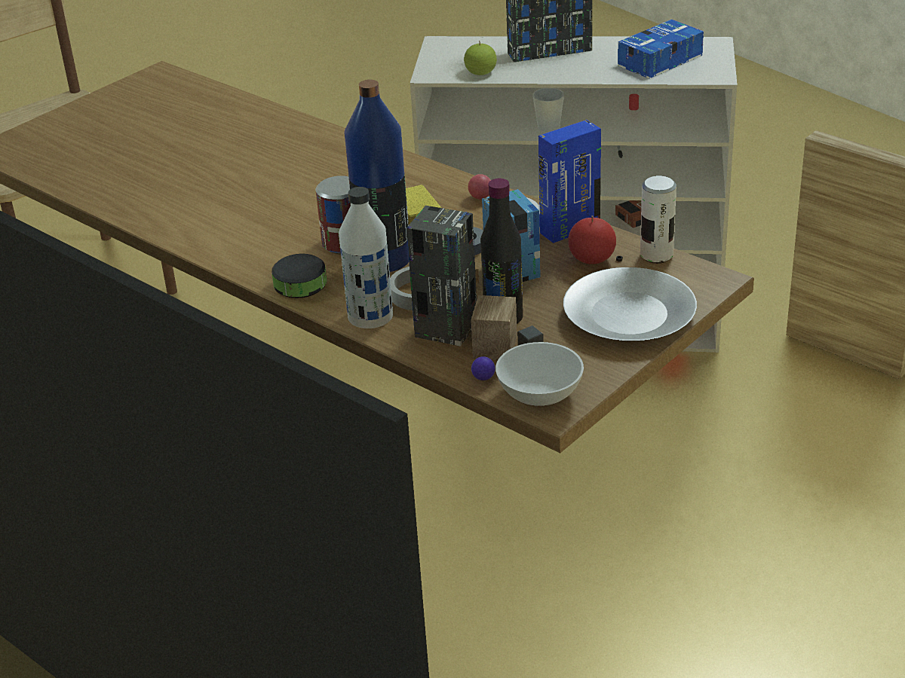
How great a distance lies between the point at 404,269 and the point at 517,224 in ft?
0.655

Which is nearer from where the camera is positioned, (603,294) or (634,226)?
(603,294)

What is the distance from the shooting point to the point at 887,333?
3.474m

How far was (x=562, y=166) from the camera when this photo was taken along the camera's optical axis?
2364 millimetres

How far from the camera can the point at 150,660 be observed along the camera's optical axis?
251.0cm

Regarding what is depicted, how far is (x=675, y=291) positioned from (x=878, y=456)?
48.44 inches

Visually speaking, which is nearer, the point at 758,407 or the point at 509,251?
the point at 509,251

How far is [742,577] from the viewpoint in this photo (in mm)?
3004

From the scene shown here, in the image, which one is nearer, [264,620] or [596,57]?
[264,620]

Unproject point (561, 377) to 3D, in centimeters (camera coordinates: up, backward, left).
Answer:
(-5.5, -211.5, -15.5)

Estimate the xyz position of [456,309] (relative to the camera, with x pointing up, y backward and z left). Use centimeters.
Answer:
(4.4, -216.9, -0.6)

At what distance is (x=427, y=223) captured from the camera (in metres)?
2.129

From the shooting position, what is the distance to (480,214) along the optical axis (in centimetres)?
252.3

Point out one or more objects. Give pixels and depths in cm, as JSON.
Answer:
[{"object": "bottle", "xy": [365, 264], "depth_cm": 219.1}, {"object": "can", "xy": [299, 276], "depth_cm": 232.4}]

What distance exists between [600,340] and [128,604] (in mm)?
911

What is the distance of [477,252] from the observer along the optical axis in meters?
2.416

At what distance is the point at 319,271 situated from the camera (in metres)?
2.333

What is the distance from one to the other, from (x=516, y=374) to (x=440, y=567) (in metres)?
1.045
